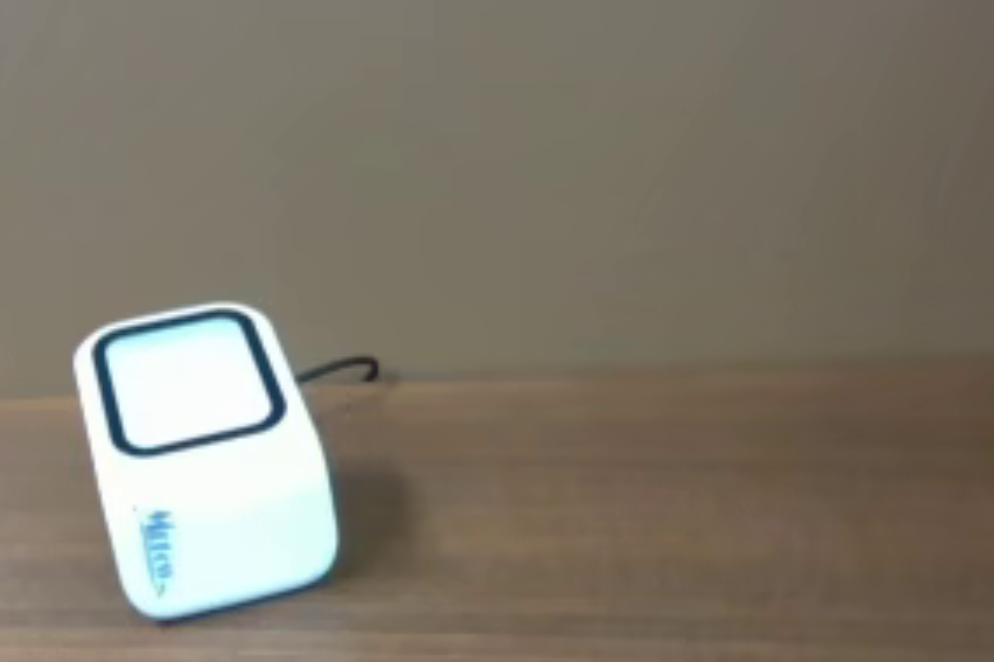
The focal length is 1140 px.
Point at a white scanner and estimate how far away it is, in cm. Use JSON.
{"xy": [197, 418], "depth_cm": 46.2}
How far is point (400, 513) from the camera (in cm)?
51.0
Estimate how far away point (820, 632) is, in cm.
39.9
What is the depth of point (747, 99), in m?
0.544
